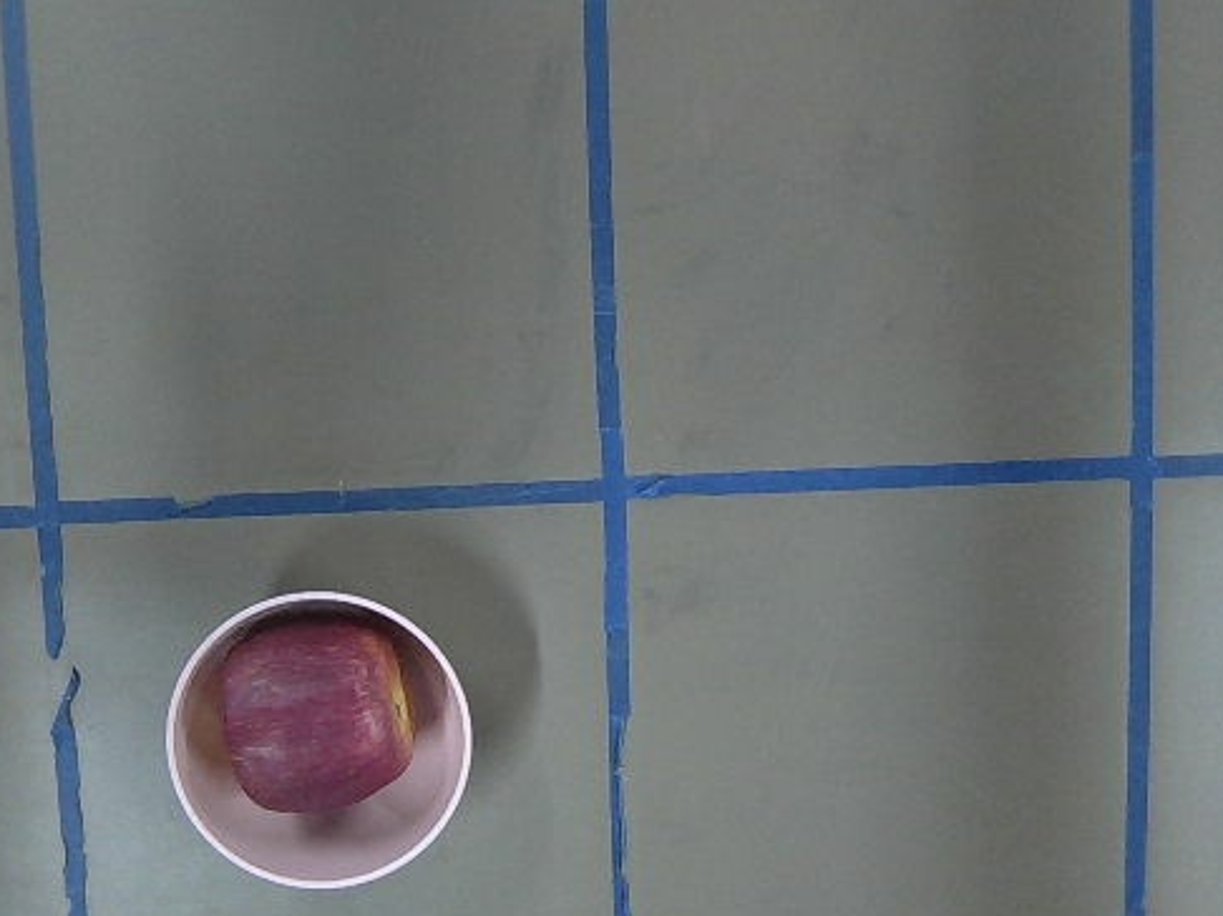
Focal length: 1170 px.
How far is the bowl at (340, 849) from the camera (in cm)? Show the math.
Real size ≈ 12.0 cm
Edge pixels: (167, 739), (471, 739)
Apparent size = 471 − 167 = 304 px
Depth = focal length × real size ÷ apparent size = 1170 × 12.0 ÷ 304 = 46.2 cm
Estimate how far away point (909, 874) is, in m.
0.532
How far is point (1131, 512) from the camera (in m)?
0.521
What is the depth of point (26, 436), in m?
0.498
